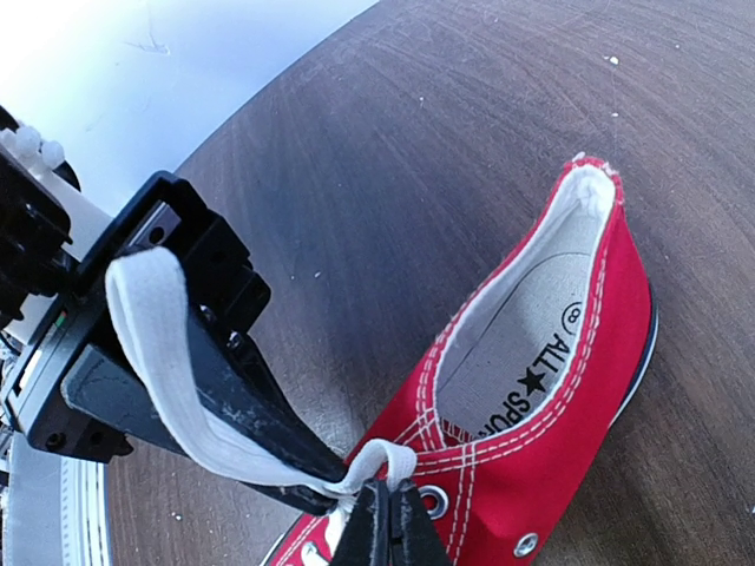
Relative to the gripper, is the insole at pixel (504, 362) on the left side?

no

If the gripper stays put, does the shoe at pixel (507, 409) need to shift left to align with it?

yes

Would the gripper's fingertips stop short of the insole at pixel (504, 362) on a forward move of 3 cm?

yes

